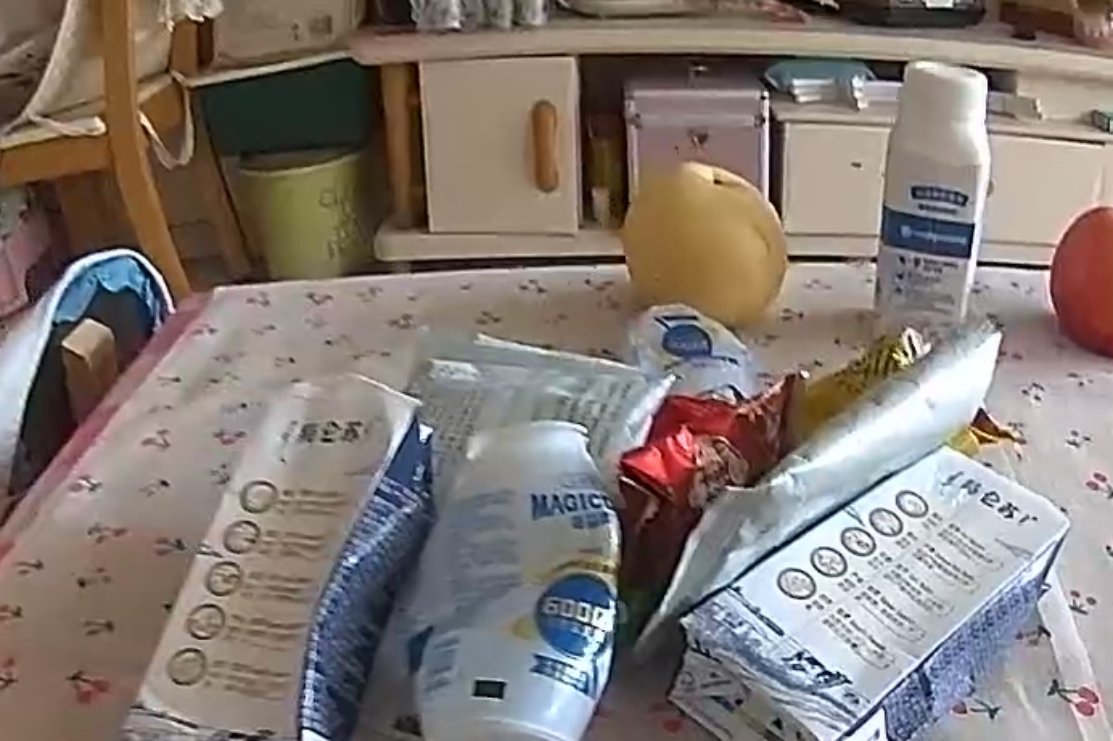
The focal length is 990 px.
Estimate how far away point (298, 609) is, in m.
0.259
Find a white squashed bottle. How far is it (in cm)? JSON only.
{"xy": [533, 616], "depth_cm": 23.9}
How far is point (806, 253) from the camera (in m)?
1.481
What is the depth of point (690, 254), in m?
0.442
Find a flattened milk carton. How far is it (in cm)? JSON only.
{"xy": [878, 640], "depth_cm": 25.1}
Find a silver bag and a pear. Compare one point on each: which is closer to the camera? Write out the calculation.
Silver bag: pixel (862, 439), depth ~ 24.3 cm
Pear: pixel (705, 238), depth ~ 43.8 cm
Comparison: 24.3 < 43.8
Closer to the camera: silver bag
